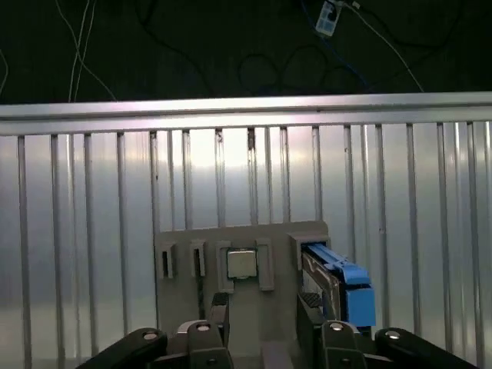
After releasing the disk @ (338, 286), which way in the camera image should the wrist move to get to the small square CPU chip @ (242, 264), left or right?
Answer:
left
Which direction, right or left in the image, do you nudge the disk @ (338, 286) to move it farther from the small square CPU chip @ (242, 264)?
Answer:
right
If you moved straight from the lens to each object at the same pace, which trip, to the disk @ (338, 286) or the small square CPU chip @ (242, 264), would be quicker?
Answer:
the disk
